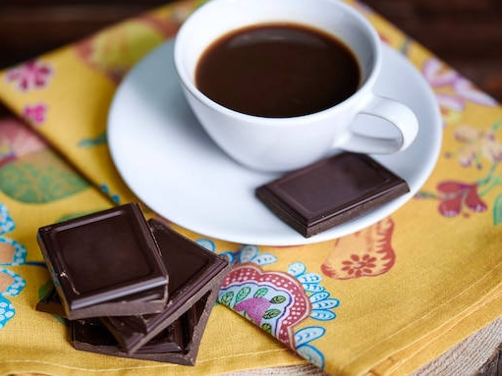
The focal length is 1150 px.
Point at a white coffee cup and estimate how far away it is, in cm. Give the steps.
Location: (292, 130)
Edges: (182, 26), (410, 143)
Size in the image = sqrt((410 - 182)^2 + (143 - 26)^2) = 256 px
Physical size ≈ 9.1 cm
Depth = focal length * physical size / size in the image = 1150 * 9.1 / 256 = 40.9 cm
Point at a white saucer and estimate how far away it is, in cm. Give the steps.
Location: (219, 179)
Edges: (113, 155), (437, 155)
Size in the image = 437 - 113 = 324 px
Physical size ≈ 11.9 cm
Depth = focal length * physical size / size in the image = 1150 * 11.9 / 324 = 42.2 cm
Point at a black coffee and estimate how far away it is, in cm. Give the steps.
Location: (278, 71)
Edges: (197, 71), (359, 71)
Size in the image = 359 - 197 = 162 px
Physical size ≈ 6.0 cm
Depth = focal length * physical size / size in the image = 1150 * 6.0 / 162 = 42.6 cm
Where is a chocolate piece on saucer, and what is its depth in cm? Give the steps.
Location: (330, 191)
Edges: (267, 205), (401, 178)
Size in the image = sqrt((401 - 267)^2 + (205 - 178)^2) = 137 px
Physical size ≈ 4.7 cm
Depth = focal length * physical size / size in the image = 1150 * 4.7 / 137 = 39.5 cm
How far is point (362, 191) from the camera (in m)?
0.394
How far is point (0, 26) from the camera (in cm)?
55.8
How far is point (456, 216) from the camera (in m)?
0.409
